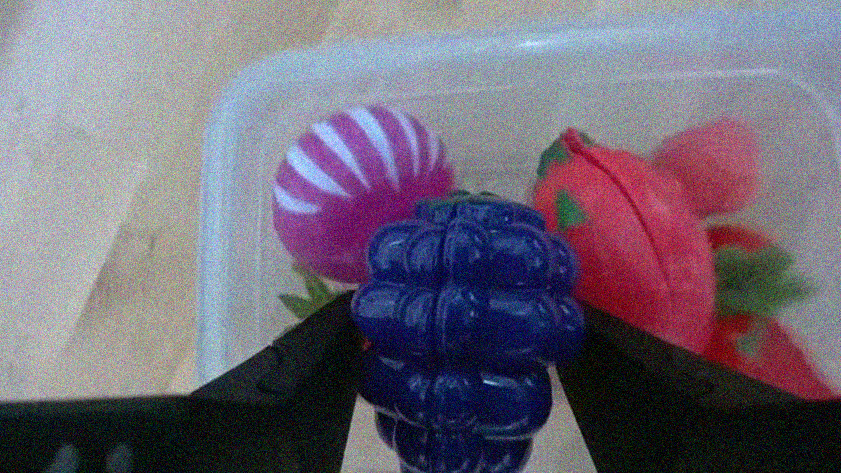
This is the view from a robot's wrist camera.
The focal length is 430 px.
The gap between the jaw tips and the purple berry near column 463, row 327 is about three centimetres.
